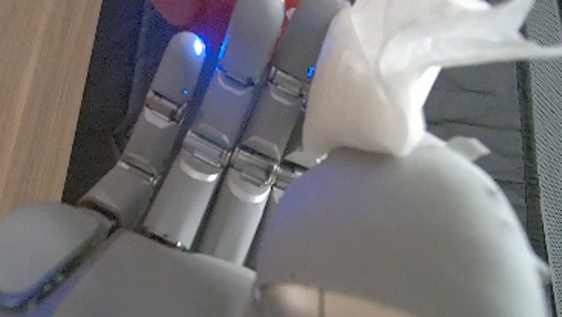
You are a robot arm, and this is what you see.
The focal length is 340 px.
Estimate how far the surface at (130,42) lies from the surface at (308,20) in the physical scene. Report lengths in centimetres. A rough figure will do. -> about 51 centimetres
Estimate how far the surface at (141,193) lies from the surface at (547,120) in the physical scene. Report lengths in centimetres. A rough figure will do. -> about 115 centimetres
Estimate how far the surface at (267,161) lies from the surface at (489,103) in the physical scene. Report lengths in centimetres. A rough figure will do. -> about 74 centimetres
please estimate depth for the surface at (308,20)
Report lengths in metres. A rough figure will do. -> about 0.12 metres
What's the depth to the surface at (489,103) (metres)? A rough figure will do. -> about 0.73 metres
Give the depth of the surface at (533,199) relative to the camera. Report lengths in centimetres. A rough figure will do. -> about 71 centimetres
